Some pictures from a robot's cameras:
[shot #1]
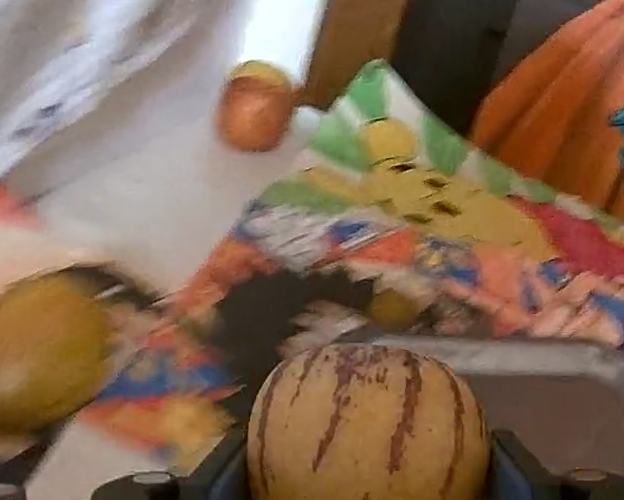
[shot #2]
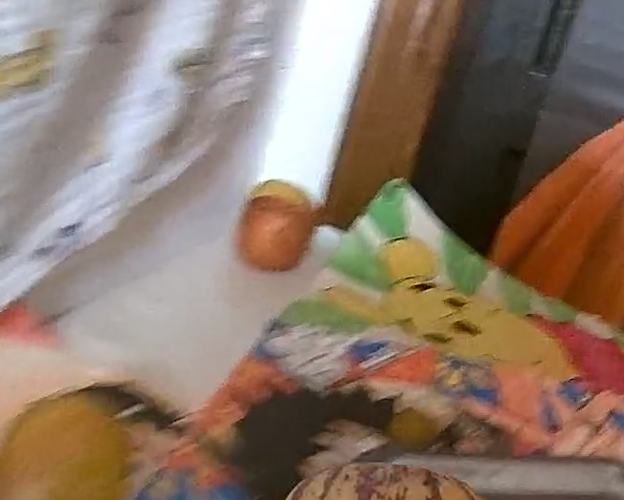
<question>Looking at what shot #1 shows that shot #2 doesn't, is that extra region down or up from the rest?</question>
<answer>Down</answer>
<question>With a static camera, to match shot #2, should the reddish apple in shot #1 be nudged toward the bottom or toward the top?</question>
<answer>Toward the bottom</answer>
